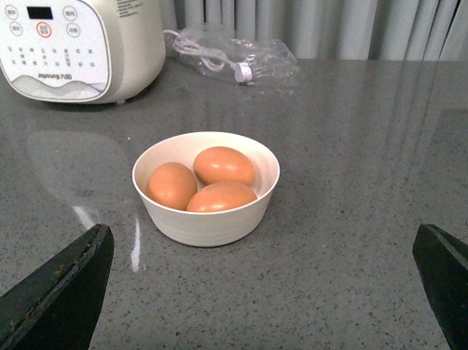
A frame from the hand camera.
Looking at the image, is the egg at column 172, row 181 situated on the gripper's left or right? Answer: Relative to my fingers, the egg at column 172, row 181 is on my left.
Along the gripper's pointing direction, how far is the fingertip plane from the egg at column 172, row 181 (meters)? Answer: Ignoring sideways offset, the egg at column 172, row 181 is ahead of the fingertips along the gripper's axis by 0.165 meters.
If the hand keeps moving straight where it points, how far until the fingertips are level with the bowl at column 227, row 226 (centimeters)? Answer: Looking down the gripper's axis, the fingertips are behind the bowl at column 227, row 226 by 13.0 centimeters.
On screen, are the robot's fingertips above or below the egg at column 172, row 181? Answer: The robot's fingertips appear below the egg at column 172, row 181 in the frame.
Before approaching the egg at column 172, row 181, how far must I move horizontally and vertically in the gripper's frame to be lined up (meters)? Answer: To line the gripper up with the egg at column 172, row 181 in its own frame, it should move 0.051 meters left and 0.097 meters down.
